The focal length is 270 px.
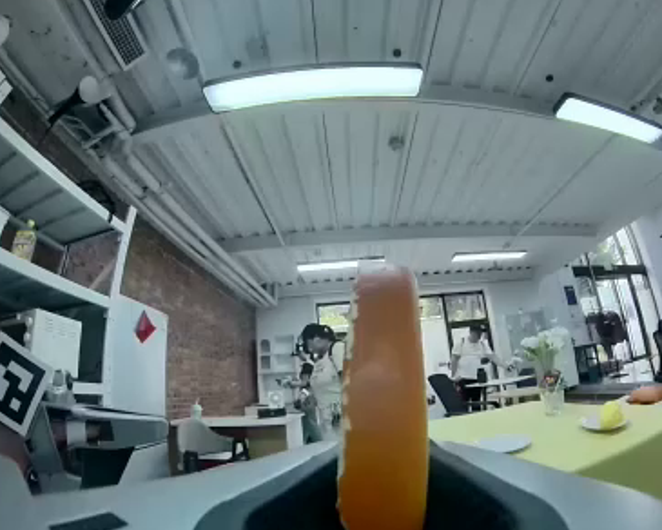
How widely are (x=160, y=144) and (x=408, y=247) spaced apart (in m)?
3.327

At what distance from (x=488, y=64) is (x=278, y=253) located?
334.5 centimetres

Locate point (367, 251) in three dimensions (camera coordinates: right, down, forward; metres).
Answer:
(0.542, -0.212, 4.125)

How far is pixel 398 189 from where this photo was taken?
9.303 feet

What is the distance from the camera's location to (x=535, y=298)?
4.123 meters

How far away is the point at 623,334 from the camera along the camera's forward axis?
346.5 cm

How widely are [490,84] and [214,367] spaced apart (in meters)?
4.133

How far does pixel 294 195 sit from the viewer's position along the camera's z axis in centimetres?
293.3

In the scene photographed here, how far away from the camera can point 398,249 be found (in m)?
4.124

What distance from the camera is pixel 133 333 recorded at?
1.559m

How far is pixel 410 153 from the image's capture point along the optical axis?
2354mm

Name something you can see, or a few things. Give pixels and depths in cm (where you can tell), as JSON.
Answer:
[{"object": "yellow fruit", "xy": [608, 416], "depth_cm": 36.4}, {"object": "bread", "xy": [385, 402]}]

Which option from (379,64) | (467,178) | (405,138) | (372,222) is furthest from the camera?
(372,222)

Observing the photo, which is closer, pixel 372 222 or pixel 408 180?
pixel 408 180

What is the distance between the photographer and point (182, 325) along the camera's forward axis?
9.528ft

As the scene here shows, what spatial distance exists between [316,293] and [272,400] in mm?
2793

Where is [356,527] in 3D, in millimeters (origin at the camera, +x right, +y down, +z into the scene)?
(4, 83, 63)
